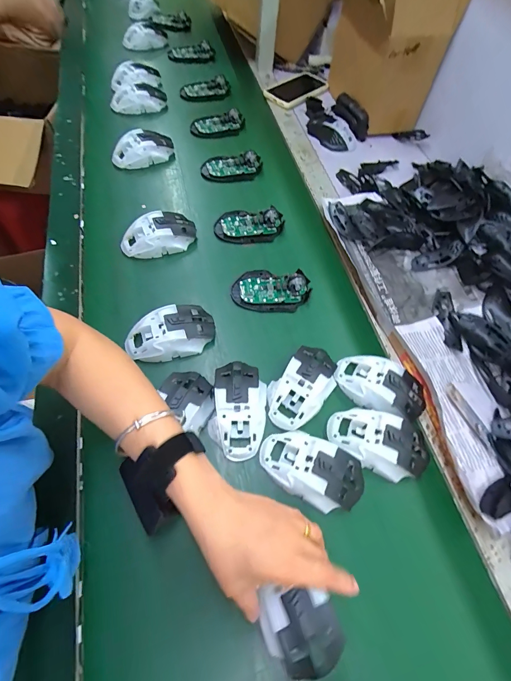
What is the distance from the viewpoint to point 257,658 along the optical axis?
0.345 meters

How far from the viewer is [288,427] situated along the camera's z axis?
0.402 meters

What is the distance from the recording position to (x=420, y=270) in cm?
54.2

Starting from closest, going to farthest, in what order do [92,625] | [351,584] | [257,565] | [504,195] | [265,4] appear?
[257,565] → [351,584] → [92,625] → [504,195] → [265,4]

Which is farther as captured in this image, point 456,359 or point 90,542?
point 456,359

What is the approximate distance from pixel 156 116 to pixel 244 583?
866 mm

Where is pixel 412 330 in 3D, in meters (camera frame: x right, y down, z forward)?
(0.232, -0.015, 0.496)

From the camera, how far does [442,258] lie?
539mm

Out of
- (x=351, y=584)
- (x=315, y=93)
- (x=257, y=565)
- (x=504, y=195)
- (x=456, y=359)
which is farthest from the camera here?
(x=315, y=93)

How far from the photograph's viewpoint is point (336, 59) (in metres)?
0.757

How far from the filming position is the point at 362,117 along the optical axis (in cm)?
70.1

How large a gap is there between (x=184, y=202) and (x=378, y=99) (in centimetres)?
45.1

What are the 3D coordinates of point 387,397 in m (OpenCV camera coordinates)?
(0.161, 0.069, 0.410)

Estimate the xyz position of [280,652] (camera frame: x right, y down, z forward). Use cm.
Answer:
(2.2, 26.7, 28.6)

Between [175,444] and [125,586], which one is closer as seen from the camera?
[175,444]

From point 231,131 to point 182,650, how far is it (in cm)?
85.5

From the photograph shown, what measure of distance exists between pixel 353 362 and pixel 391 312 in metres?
0.117

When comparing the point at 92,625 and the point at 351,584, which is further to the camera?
the point at 92,625

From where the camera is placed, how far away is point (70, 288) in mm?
482

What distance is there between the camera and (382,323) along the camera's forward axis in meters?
0.482

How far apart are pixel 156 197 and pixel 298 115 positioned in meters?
0.403

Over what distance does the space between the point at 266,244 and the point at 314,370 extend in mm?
257

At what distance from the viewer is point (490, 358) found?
45.8 centimetres
